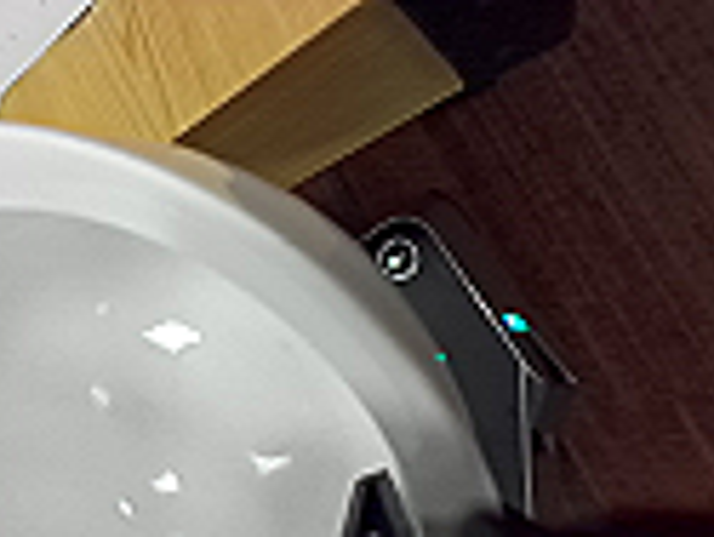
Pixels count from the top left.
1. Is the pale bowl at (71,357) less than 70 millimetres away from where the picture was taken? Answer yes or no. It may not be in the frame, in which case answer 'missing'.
No.
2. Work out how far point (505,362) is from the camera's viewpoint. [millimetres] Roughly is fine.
629 millimetres.
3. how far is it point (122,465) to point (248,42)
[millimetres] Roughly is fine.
154 millimetres.
